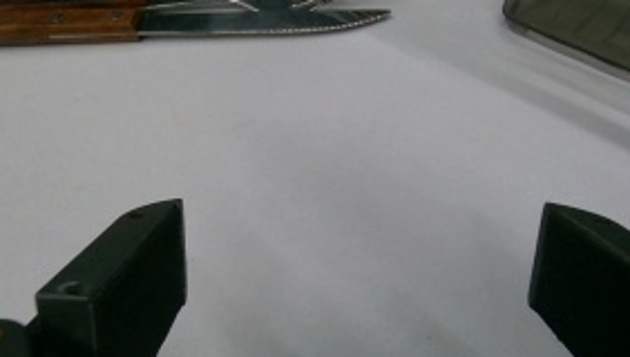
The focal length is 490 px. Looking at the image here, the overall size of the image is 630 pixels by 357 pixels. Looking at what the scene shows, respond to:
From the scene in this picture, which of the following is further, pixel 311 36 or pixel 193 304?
pixel 311 36

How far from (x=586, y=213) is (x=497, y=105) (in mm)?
90

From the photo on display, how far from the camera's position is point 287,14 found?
0.684ft

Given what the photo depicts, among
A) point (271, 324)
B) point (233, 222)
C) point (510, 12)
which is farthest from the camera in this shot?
point (510, 12)

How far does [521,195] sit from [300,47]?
0.104 m

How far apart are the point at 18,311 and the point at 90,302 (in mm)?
95

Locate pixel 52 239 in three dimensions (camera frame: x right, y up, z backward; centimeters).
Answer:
(-8.3, -1.9, -15.2)

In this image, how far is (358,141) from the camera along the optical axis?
166mm

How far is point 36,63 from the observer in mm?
211

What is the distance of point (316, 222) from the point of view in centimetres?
14.8

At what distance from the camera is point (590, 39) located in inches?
6.88

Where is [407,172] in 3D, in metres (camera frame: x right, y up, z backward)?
(0.030, 0.002, -0.156)

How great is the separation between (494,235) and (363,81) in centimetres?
7.7

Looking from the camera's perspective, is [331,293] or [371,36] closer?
[331,293]

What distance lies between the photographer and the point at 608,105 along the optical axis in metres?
0.168

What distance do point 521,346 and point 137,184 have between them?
126 mm

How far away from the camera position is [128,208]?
0.157 meters

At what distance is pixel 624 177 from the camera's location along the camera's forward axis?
149 millimetres

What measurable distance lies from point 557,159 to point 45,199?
16.9 cm

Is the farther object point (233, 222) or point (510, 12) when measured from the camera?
point (510, 12)

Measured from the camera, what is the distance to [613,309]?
7.5 centimetres

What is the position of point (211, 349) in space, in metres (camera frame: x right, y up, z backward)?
(-0.027, -0.045, -0.126)

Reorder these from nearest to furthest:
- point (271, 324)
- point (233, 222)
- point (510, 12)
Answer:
1. point (271, 324)
2. point (233, 222)
3. point (510, 12)
